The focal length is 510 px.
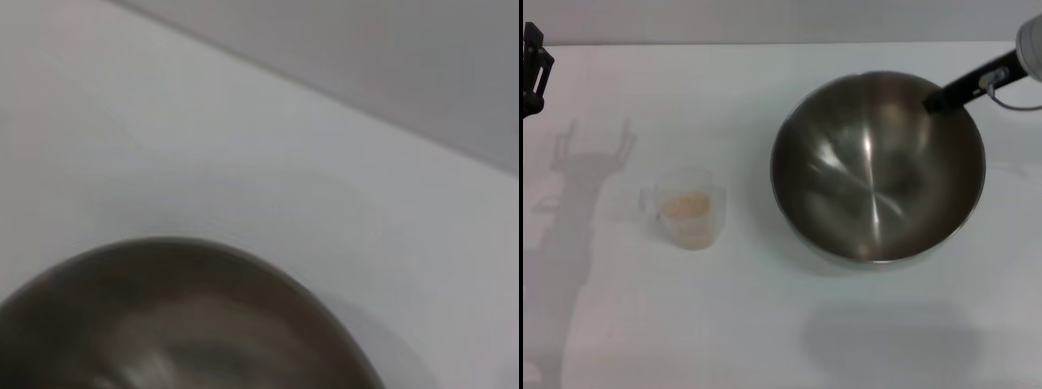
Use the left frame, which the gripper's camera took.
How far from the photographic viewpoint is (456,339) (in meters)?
0.303

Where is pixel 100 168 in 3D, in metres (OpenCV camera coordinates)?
(-0.120, -0.020, 0.391)

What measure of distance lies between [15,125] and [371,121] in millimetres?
285

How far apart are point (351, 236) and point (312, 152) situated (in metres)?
0.075

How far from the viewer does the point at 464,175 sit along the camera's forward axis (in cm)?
36.6

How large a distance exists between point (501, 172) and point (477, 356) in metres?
0.136

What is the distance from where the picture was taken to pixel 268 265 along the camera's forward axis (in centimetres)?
32.0

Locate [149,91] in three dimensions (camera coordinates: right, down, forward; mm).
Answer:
(-92, -86, 432)

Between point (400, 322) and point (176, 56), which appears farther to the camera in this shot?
point (176, 56)

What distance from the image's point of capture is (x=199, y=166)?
0.386 meters

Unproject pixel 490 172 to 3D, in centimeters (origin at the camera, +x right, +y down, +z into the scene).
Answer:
(16.4, -1.6, 36.6)

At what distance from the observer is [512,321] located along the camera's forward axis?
0.306 metres

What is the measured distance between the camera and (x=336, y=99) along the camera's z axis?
415 mm

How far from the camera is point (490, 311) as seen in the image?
31.1 centimetres

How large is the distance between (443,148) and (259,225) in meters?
0.149

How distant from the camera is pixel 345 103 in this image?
41.2 cm

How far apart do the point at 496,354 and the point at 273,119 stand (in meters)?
0.226

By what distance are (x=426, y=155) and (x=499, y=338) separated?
13.8 cm

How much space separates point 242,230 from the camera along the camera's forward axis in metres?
0.353
